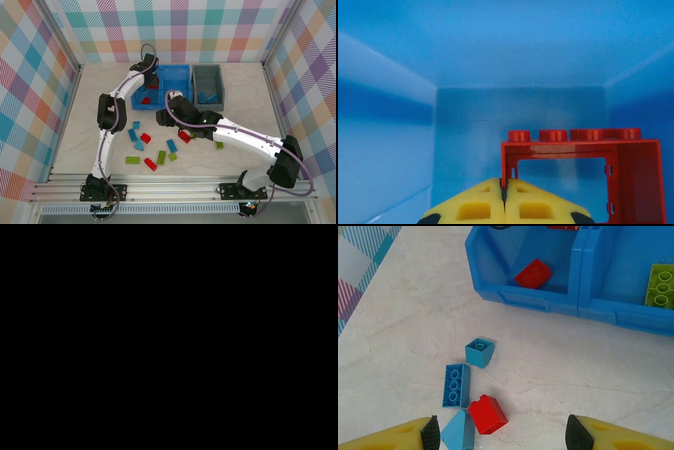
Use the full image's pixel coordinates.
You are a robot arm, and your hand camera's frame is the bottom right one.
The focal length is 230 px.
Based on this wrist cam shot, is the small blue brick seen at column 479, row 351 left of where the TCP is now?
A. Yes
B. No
A
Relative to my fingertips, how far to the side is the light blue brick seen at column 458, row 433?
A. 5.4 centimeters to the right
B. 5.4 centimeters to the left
B
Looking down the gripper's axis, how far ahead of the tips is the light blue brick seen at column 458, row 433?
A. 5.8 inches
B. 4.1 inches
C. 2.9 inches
A
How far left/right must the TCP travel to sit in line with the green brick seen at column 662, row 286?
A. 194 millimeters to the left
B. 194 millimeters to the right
B
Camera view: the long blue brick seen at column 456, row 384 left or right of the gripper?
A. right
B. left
B
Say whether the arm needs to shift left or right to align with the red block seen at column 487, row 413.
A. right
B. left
B
